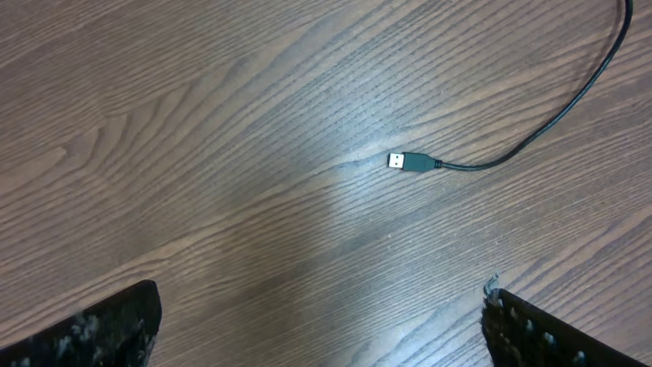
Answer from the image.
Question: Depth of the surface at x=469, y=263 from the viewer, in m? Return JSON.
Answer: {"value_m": 0.30}

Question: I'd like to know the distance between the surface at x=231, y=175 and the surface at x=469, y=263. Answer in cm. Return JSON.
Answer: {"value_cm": 23}

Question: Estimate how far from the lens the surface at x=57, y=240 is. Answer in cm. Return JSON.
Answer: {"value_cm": 30}

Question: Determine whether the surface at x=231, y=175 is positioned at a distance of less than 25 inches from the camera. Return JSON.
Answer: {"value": true}

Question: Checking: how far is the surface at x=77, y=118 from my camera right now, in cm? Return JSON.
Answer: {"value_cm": 30}

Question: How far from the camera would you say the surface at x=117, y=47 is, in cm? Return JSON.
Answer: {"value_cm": 30}

